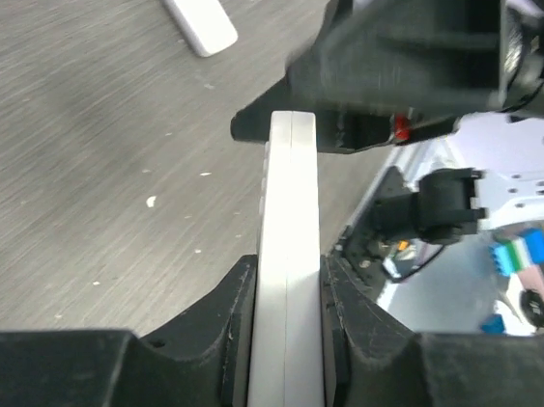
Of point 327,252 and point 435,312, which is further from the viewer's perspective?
point 435,312

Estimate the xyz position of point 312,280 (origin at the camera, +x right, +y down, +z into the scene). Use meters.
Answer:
(0.012, 0.022, 0.120)

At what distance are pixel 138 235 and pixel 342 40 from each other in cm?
26.6

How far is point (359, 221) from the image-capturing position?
554 millimetres

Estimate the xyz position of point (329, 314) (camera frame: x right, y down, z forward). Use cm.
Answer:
(1.3, 2.5, 9.2)

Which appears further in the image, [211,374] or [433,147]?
[433,147]

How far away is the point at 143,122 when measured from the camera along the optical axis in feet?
1.25

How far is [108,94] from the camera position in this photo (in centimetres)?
36.6

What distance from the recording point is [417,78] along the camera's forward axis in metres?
0.15

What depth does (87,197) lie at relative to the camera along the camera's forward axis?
0.34 metres

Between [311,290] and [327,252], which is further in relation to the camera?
[327,252]

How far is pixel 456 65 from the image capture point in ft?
0.52

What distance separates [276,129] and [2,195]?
0.23 m

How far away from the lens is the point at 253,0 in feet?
1.68

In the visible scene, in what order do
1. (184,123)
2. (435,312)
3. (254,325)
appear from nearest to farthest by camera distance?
(254,325) < (184,123) < (435,312)

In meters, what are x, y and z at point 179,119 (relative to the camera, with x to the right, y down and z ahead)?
(-0.089, -0.081, 0.407)

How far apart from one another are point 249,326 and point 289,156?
0.07 metres

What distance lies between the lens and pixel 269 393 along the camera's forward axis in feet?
0.32

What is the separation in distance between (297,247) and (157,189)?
0.897ft

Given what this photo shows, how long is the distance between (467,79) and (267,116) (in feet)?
0.36

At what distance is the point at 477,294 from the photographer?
0.76m

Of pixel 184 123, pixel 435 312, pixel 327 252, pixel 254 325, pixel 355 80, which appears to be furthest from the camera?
pixel 435 312

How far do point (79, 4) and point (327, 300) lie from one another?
1.224 ft
